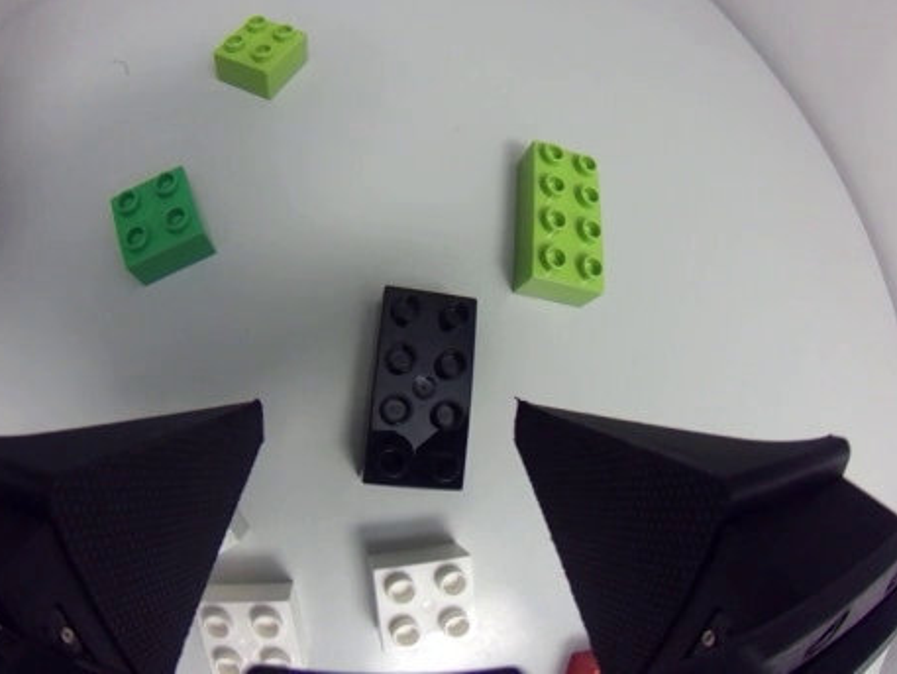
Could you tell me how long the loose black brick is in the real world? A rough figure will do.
6 centimeters
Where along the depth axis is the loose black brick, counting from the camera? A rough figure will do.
14 centimeters
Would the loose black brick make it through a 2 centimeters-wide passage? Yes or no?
no
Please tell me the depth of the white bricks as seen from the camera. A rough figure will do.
12 centimeters
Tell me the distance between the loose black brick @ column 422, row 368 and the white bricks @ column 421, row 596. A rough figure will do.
7 centimeters
